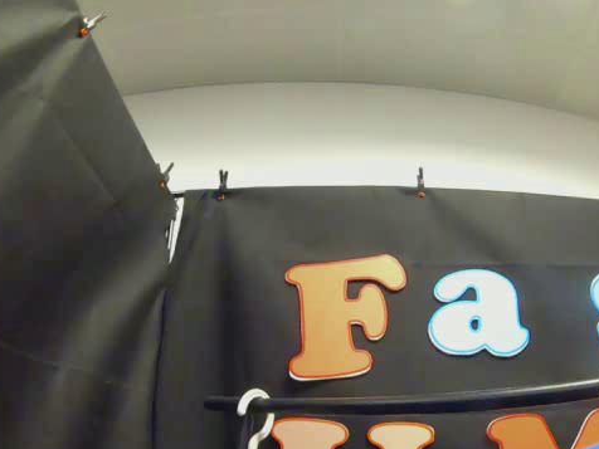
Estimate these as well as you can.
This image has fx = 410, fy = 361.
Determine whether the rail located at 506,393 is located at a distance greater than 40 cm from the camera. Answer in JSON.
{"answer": false}

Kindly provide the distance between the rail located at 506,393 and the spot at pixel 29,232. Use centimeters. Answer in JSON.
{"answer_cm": 65.5}

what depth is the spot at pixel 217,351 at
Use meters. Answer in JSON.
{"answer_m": 0.849}

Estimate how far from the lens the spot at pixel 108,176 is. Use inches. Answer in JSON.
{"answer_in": 31.3}

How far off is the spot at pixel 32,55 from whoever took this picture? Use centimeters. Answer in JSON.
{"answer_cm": 51.2}

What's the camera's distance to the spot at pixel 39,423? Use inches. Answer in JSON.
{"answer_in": 17.9}

